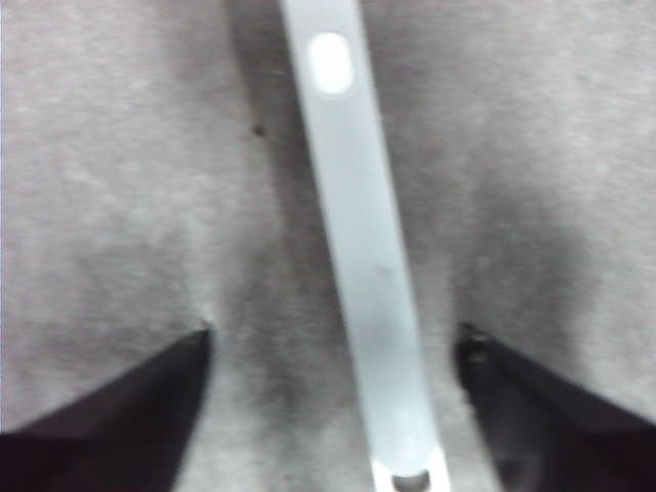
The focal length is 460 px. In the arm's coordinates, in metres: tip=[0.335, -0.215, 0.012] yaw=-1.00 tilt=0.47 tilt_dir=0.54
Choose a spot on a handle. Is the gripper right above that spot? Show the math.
Handle: at (354, 227)
Spot straight below the gripper: (335, 340)
Error right in the image ≈ 0.004 m
Error up in the image ≈ 0.029 m
Image right, in the arm's axes = (cos(yaw), sin(yaw)) = (cos(-1.00), sin(-1.00)) = (0.540, -0.841)
Image up, in the arm's axes = (-sin(yaw), cos(yaw)) = (0.841, 0.540)
Move = error right × image right + error up × image up = 0.004 × (0.540, -0.841) + 0.029 × (0.841, 0.540) = (0.027, 0.012) m
Target = tip + move = (0.335, -0.215) + (0.027, 0.012) = (0.362, -0.203) m
Distance to move = √(0.027² + 0.012²) = 0.030 m
Lined up (within 0.02 m)? 0.030 ≥ 0.02, so no
